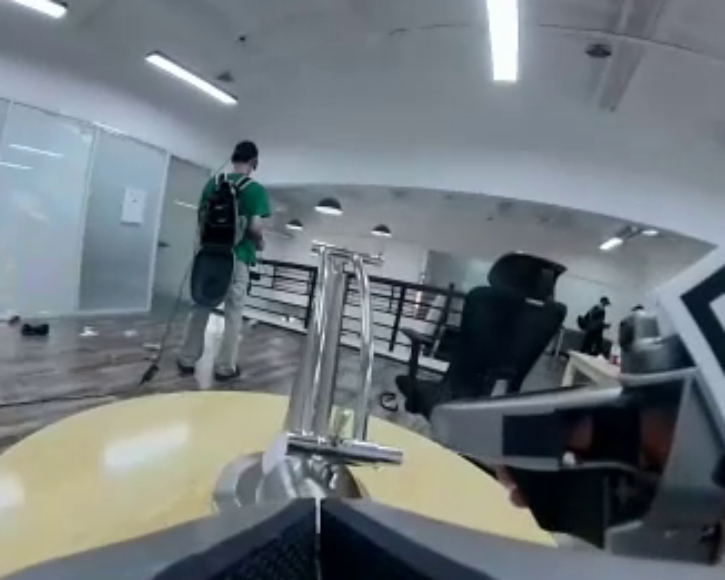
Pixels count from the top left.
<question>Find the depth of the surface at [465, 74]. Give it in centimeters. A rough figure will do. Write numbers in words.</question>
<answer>Three hundred seventy-five centimetres</answer>
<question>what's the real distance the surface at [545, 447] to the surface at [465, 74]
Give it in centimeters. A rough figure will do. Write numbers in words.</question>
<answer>Four hundred sixty-five centimetres</answer>
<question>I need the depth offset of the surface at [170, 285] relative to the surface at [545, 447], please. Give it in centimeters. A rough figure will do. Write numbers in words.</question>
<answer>Four hundred thirty-seven centimetres</answer>
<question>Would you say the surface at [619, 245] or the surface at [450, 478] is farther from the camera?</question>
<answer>The surface at [619, 245]</answer>
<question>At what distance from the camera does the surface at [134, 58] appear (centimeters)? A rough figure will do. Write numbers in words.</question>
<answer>Three hundred forty-one centimetres</answer>
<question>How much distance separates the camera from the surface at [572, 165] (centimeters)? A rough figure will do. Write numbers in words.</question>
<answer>Three hundred forty-six centimetres</answer>
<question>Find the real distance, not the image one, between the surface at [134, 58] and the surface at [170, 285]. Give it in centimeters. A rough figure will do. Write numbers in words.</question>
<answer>Three hundred twenty-four centimetres</answer>
